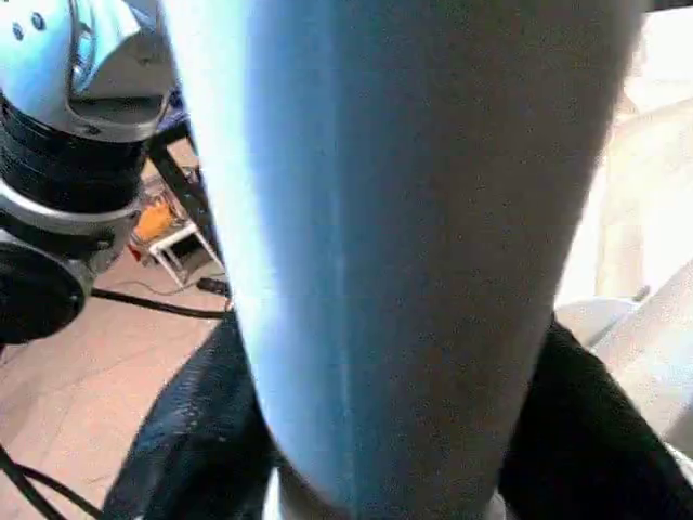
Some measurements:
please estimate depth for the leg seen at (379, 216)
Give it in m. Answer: 0.04 meters from the camera.
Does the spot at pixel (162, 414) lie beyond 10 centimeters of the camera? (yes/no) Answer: no
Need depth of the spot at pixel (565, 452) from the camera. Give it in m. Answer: That's 0.07 meters.
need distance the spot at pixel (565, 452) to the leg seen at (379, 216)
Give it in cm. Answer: Around 5 centimeters, point to point.
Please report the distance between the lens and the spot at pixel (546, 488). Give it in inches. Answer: It's about 3 inches away.
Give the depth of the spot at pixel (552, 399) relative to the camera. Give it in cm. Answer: 7 centimeters, roughly.
